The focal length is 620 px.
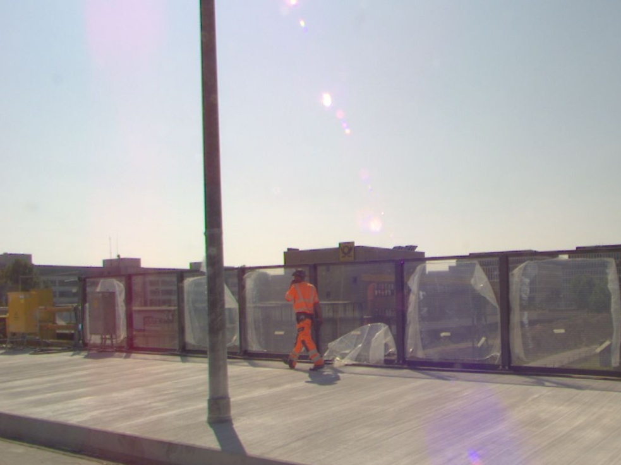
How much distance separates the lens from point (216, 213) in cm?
715

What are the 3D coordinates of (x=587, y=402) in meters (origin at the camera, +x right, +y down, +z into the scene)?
(3.24, 1.90, 6.73)

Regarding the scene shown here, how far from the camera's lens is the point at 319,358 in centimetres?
1045

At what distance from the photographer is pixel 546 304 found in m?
8.91

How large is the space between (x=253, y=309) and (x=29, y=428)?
5.75 m

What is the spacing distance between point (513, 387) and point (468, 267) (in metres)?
2.55

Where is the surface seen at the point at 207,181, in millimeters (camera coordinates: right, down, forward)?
(-1083, -520, 7155)

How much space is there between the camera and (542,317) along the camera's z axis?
29.5 feet

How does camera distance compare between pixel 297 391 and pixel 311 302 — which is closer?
pixel 297 391

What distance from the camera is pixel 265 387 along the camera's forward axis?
356 inches

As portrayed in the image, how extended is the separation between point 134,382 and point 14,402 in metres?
1.73

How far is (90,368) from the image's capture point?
40.6 ft

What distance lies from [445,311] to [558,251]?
217 centimetres

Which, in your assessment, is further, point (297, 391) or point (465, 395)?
point (297, 391)

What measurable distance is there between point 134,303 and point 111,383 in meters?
6.03

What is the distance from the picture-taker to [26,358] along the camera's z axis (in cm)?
1497

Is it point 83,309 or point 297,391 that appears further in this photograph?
point 83,309

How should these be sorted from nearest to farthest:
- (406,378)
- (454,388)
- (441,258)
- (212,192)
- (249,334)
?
(212,192) < (454,388) < (406,378) < (441,258) < (249,334)

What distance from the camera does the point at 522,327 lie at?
927 centimetres

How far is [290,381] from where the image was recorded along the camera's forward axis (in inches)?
375

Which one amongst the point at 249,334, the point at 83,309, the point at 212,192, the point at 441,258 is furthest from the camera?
the point at 83,309

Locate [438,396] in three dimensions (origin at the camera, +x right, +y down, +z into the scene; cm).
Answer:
(160, 198, 753)

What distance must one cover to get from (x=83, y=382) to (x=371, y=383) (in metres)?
4.82
